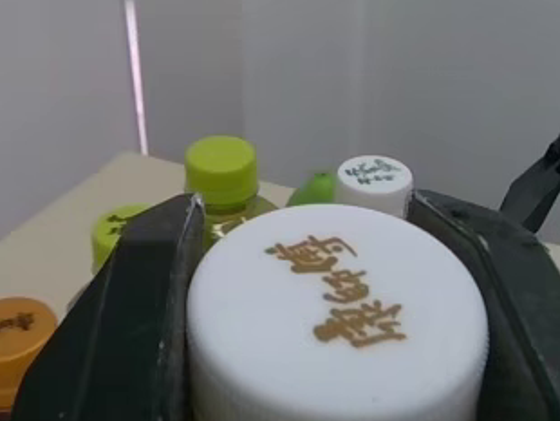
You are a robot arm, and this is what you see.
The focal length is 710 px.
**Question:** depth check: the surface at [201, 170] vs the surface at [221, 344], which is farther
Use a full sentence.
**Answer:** Comparing how far the surface at [201, 170] and the surface at [221, 344] are from the camera, the farther is the surface at [201, 170].

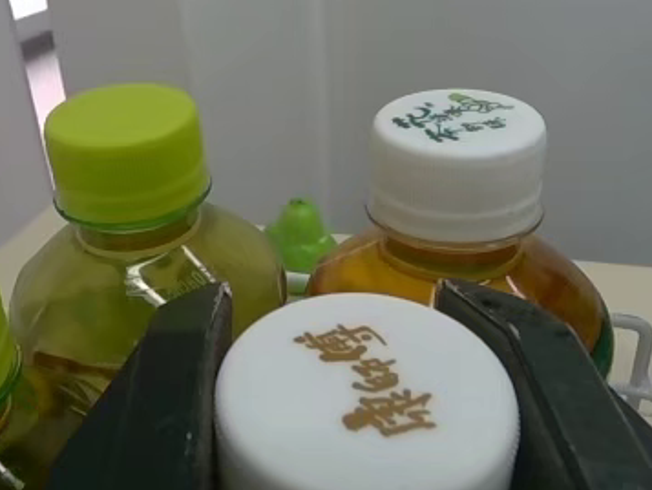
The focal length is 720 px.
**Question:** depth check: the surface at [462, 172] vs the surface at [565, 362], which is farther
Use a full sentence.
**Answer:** Comparing how far the surface at [462, 172] and the surface at [565, 362] are from the camera, the farther is the surface at [462, 172].

